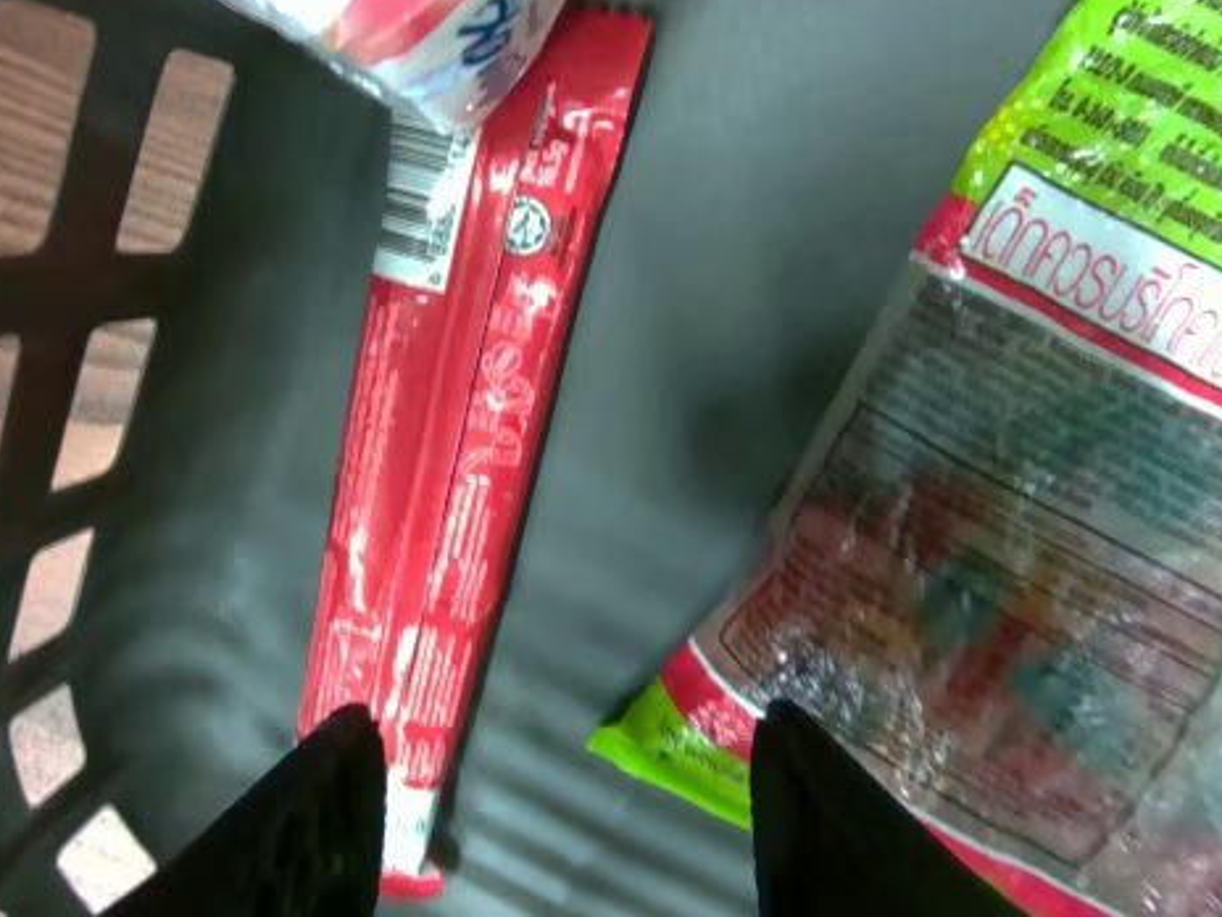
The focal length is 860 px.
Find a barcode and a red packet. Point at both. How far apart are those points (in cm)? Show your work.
Barcode: pixel (433, 156), depth ≈ 11.8 cm
Red packet: pixel (480, 262), depth ≈ 12.1 cm
Difference in the image plane ≈ 1.5 cm
Depth difference = 12.1 − 11.8 = 0.3 cm
Total distance = √(difference in the image plane² + depth difference²) = √(1.5² + 0.3²) = 1.5 cm
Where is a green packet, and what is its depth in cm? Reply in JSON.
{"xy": [1078, 586], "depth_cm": 11.0}
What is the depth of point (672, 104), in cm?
11.6
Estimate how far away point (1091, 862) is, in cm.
11.9
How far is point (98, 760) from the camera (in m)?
0.147
